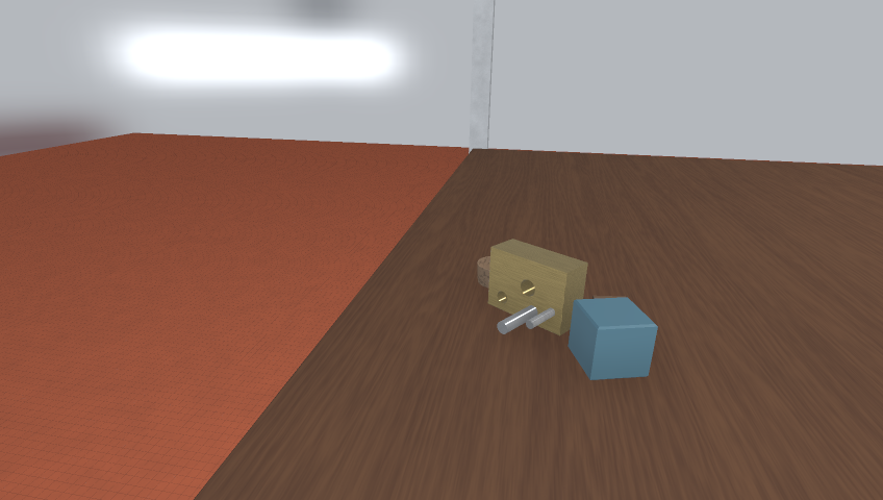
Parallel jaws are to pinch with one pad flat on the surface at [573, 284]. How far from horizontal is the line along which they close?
0 degrees

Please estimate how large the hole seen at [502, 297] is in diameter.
1.2 centimetres

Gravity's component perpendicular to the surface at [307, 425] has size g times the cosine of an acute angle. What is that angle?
0 degrees

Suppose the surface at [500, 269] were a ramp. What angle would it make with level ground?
90 degrees

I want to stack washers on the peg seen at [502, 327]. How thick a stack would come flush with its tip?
4.1 centimetres

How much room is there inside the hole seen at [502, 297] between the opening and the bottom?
0.9 centimetres

